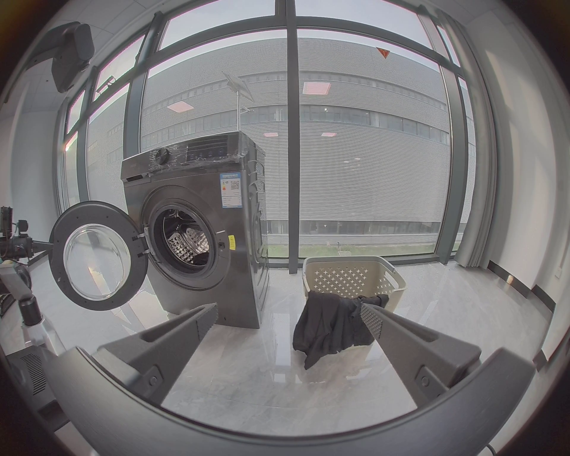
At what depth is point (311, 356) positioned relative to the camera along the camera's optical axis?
17.42 inches

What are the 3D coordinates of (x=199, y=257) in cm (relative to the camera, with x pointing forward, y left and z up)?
(74.6, 45.2, -16.1)

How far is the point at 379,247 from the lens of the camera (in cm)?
119.0

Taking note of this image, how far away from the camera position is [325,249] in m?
1.21

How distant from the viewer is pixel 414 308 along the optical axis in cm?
69.9

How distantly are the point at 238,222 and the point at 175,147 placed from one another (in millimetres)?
347

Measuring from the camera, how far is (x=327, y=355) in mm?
527

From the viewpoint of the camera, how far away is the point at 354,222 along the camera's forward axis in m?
1.13

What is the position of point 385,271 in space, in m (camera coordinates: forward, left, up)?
(0.601, -0.444, -0.197)

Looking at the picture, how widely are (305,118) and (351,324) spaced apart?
1139mm

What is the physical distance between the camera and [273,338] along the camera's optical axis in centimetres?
63.0

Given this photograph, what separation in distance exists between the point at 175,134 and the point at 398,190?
6.094ft

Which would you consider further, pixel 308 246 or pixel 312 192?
pixel 308 246

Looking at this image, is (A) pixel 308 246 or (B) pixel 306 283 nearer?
(B) pixel 306 283

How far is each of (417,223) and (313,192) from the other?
0.99 meters

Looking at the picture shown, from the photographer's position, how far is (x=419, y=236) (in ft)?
3.75

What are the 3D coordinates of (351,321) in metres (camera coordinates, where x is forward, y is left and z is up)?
(0.410, -0.202, -0.289)

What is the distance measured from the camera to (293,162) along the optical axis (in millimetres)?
906

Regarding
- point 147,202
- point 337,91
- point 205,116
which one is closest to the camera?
point 147,202

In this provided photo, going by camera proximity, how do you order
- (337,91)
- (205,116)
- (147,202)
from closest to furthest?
(147,202) → (337,91) → (205,116)

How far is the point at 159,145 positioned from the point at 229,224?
126.7 cm

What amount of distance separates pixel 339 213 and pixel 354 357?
0.90 metres

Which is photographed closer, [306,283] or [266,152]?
[306,283]
